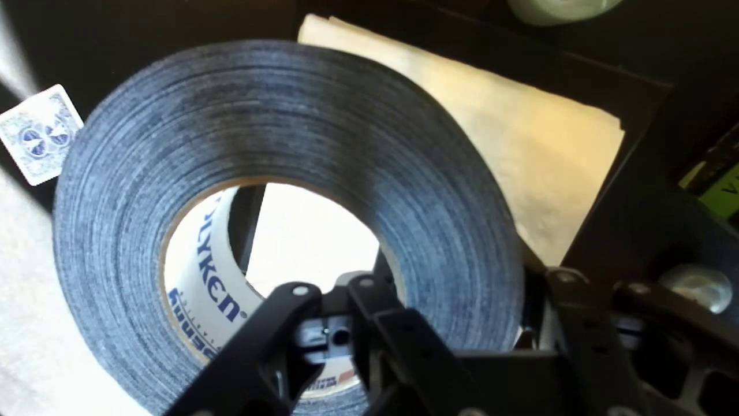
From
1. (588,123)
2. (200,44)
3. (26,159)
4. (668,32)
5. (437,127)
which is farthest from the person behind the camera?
(26,159)

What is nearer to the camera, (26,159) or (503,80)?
(503,80)

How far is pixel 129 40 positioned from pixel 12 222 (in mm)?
243

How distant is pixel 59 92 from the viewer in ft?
1.172

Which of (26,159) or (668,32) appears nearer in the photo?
(668,32)

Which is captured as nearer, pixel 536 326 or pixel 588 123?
pixel 536 326

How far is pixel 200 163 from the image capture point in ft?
0.447

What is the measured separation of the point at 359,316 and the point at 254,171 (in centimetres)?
5.8

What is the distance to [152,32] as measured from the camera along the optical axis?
322 mm

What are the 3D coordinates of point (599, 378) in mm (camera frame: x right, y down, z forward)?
(41, 31, 77)

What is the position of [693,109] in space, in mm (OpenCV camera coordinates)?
(201, -63, 266)

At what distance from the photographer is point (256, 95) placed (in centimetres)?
12.8

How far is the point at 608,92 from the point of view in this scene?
0.794 feet

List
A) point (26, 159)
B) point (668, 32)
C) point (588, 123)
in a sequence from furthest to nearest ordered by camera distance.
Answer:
1. point (26, 159)
2. point (668, 32)
3. point (588, 123)

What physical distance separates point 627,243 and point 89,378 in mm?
572

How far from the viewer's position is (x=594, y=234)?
0.308 meters

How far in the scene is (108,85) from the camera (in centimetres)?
34.7

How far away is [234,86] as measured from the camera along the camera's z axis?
5.03 inches

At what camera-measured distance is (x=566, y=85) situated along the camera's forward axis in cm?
24.5

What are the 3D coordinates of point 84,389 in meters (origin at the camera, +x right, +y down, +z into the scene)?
(-0.341, 0.212, 0.502)

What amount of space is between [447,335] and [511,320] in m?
0.022
